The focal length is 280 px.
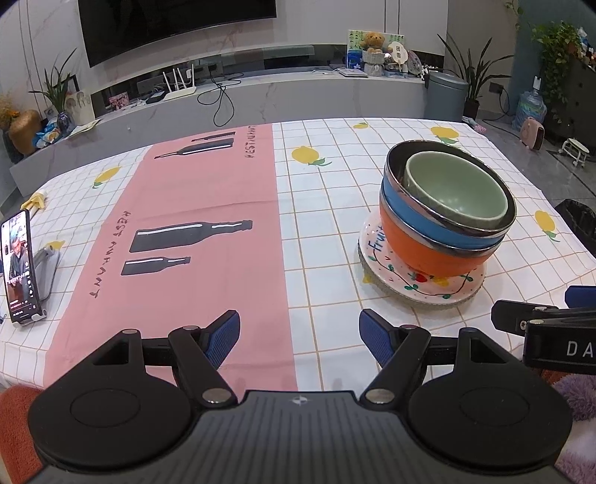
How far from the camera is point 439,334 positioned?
229 mm

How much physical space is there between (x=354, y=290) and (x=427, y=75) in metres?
1.68

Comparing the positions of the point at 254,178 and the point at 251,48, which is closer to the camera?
the point at 254,178

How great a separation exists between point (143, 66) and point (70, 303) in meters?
1.74

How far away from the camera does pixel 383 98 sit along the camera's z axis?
1447mm

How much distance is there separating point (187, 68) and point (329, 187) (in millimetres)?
1555

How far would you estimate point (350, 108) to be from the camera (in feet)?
4.87

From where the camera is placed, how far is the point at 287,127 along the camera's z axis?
56.7cm

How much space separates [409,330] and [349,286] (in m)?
0.18

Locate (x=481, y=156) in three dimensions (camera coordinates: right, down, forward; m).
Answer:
(0.394, -0.201, 0.483)

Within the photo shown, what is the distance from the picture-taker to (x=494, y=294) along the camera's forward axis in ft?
0.83

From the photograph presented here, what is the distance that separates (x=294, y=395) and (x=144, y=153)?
2.155 ft

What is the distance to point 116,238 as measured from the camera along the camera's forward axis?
0.35 m

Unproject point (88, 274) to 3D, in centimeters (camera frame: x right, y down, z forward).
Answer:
(-29.2, 3.5, 30.3)

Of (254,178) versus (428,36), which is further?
(428,36)

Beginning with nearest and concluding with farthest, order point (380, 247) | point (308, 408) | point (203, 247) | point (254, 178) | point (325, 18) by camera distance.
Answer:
point (308, 408) < point (380, 247) < point (203, 247) < point (254, 178) < point (325, 18)

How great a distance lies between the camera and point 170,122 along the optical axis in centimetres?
137.2

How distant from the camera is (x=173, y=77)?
52.77 inches

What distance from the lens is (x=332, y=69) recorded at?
1.53 meters

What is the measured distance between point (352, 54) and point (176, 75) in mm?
1104

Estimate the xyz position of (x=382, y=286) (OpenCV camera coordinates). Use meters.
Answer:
(0.084, 0.037, 0.270)

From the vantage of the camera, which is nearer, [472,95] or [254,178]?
[254,178]

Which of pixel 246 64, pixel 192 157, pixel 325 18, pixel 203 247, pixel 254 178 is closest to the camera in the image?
pixel 203 247
